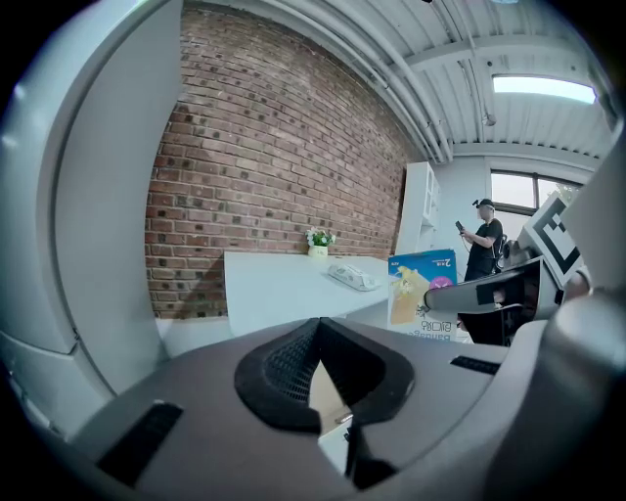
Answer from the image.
Input: For this image, is the camera closer to the box located at (422, 292) or not, when compared with the spot at (377, 121)?
Output: Yep
Input: Tell me how far into the scene the spot at (385, 178) sits, measured from the camera.
Output: 136.1 cm
Input: Camera-to-spot at (348, 168) range?
Output: 104.3 cm
Input: How far is the spot at (373, 223) from where the picture was taken?
Output: 136.2 cm
Input: Estimate how far from the lens the spot at (449, 264) is.
Output: 14.0 cm
Input: Is it the spot at (427, 233) or the spot at (277, 251) that's closer to the camera?
Output: The spot at (277, 251)
